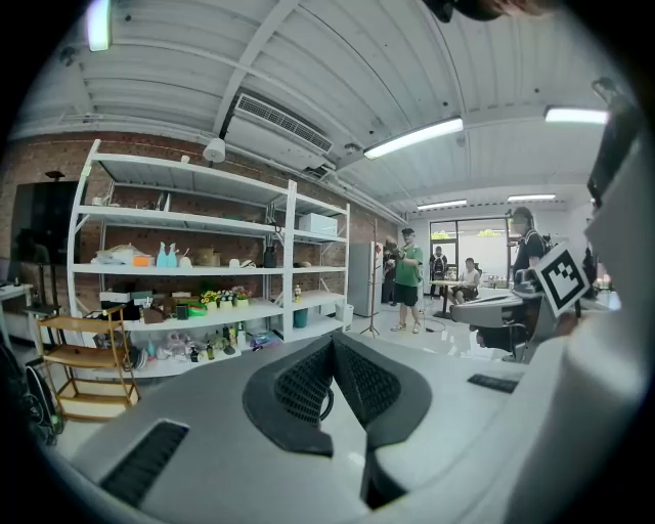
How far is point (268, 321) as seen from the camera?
1.98 meters

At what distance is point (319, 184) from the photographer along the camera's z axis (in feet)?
8.62

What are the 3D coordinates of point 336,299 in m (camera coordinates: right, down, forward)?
(0.101, 0.546, 2.145)

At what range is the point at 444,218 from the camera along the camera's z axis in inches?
175.58

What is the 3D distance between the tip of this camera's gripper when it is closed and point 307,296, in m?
2.13

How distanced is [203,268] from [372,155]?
2180mm

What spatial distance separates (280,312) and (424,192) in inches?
149.41

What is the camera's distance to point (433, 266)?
4.07 m

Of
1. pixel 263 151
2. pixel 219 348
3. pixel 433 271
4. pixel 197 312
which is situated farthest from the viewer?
pixel 433 271

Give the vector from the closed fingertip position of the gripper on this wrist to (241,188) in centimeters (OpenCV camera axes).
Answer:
(-93.3, -81.2, 130.5)

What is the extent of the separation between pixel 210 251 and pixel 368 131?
2394mm

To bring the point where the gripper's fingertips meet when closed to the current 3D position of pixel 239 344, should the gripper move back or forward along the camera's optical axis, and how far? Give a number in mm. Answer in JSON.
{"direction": "forward", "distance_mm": 1232}

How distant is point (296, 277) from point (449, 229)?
5.28 m

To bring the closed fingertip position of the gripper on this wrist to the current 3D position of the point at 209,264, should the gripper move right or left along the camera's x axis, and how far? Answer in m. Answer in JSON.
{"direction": "left", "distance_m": 1.180}

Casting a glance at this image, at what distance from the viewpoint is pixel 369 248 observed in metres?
2.91

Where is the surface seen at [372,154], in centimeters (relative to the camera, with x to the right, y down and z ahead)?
(53.7, -133.7, 167.3)

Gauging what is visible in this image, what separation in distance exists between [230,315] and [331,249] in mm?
2129

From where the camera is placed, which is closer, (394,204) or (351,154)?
(351,154)

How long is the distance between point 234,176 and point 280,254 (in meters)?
1.26

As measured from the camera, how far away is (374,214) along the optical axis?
4176 mm

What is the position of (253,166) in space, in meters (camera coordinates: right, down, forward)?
(-1.051, -1.315, 1.829)

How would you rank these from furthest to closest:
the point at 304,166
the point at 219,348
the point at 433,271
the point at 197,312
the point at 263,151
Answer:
the point at 433,271 → the point at 304,166 → the point at 263,151 → the point at 219,348 → the point at 197,312

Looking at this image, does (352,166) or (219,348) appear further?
(352,166)

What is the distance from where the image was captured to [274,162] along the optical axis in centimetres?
189.6

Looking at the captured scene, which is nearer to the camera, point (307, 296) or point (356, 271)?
point (307, 296)

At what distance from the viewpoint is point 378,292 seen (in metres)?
3.15

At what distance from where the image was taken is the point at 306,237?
2.19m
